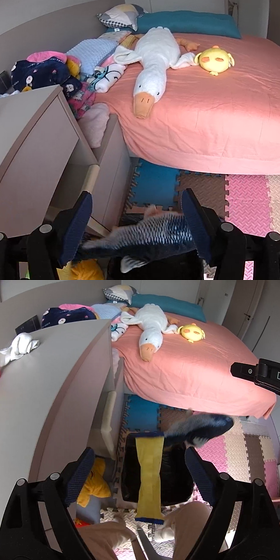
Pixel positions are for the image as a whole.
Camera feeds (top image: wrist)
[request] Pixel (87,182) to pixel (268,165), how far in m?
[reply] About 0.92 meters.
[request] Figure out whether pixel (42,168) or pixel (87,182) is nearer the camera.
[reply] Pixel (42,168).
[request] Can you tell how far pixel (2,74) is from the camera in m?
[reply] About 0.59 meters.
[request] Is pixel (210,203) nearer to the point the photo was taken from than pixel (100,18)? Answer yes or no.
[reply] Yes.
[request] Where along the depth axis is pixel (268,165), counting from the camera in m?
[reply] About 0.78 meters.
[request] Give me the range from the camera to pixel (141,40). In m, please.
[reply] About 0.96 meters.
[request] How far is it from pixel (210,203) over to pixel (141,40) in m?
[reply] About 1.03 meters.
